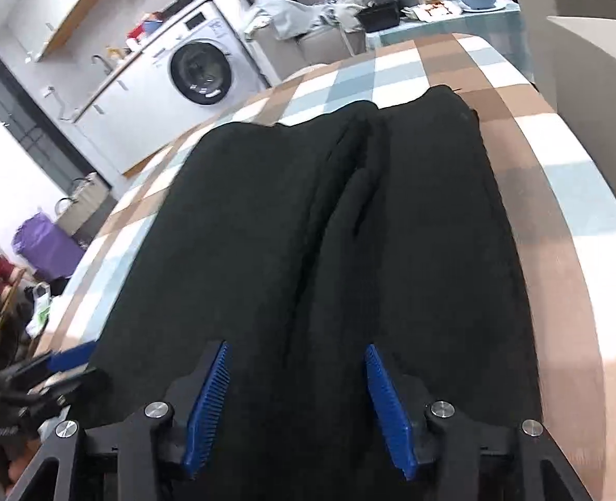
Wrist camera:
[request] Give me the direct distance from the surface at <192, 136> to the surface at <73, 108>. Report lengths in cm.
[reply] About 320.7 centimeters.
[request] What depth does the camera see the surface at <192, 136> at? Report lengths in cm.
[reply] Estimated at 64.7 centimeters.
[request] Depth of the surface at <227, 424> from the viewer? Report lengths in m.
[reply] 0.126 meters or so.
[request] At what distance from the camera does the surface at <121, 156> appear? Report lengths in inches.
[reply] It's 114.9 inches away.
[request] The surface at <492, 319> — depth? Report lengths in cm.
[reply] It's about 12.3 centimeters away.
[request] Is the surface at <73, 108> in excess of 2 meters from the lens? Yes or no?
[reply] Yes
